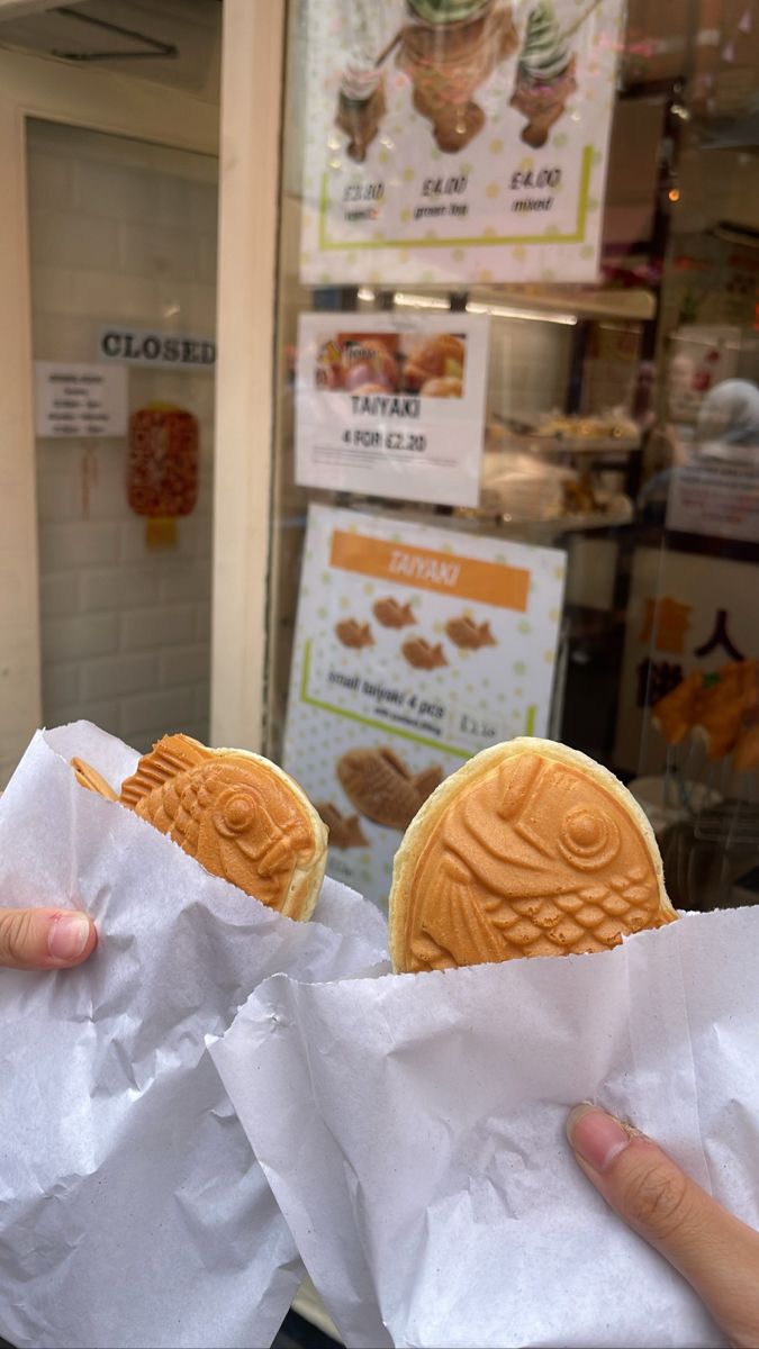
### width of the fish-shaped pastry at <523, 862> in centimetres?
8.5 centimeters

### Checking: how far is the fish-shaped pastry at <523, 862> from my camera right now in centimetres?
46.7 centimeters

